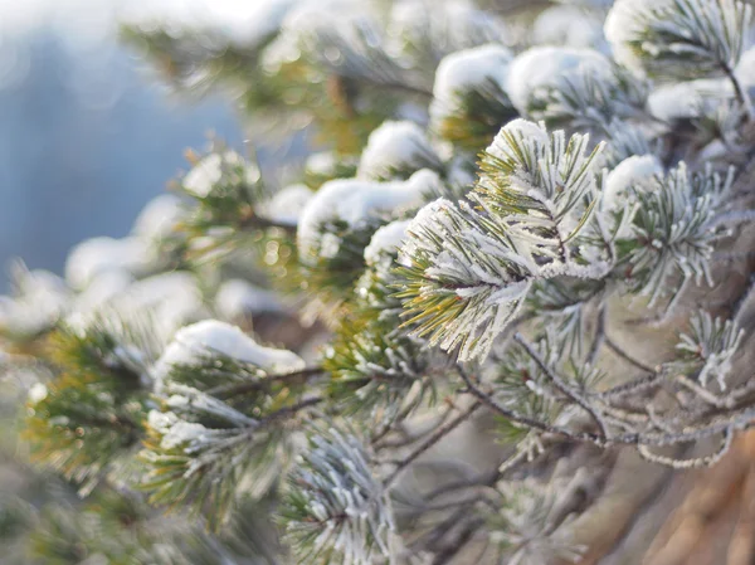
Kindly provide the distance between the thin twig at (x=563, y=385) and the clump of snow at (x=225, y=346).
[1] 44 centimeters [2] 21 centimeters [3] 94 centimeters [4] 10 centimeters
2
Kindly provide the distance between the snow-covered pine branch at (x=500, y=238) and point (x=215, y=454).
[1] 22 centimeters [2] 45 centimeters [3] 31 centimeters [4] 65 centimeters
1
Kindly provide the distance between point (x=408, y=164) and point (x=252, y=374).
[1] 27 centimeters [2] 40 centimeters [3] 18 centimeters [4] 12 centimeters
3
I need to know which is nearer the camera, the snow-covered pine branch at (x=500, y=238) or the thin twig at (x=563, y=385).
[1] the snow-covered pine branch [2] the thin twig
1
